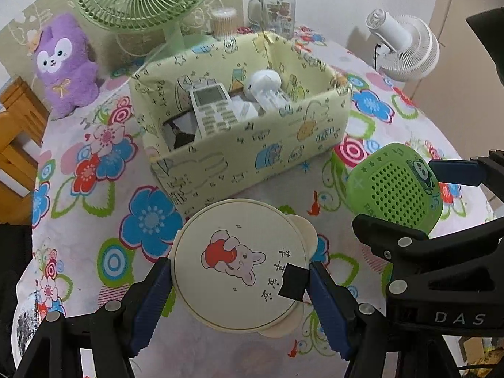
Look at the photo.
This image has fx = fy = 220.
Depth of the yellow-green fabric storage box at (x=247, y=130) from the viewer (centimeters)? 16.0 cm.
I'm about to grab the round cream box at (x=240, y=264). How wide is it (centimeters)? 6.1 cm.
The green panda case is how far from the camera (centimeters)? 12.7 cm.
